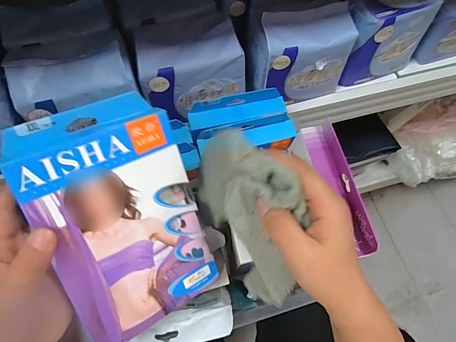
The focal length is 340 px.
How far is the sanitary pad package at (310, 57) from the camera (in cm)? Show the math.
Edge pixels: (249, 33), (358, 33)
Physical span ≈ 14.8 cm
Apparent span = 358 - 249 = 109 px
Depth = focal length * physical span / apparent span = 340 * 14.8 / 109 = 46.2 cm
